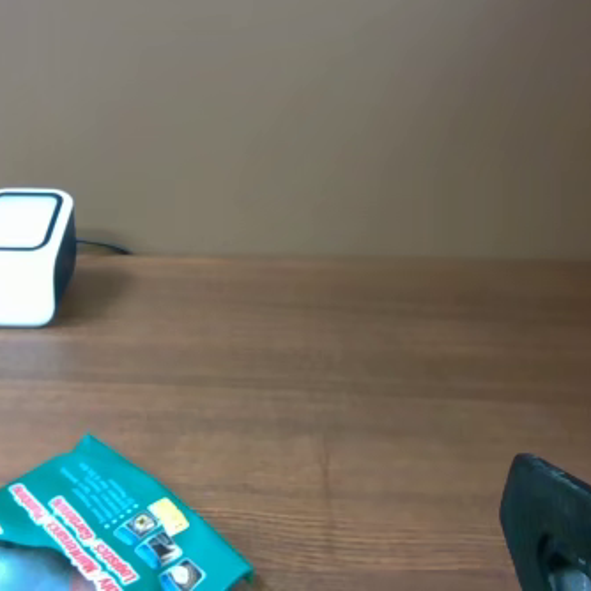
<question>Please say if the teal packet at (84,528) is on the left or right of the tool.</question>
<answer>left</answer>
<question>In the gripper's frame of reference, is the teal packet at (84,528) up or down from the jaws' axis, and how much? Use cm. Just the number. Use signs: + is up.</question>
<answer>-16.2</answer>
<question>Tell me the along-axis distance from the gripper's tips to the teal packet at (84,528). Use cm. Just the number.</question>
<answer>13.2</answer>
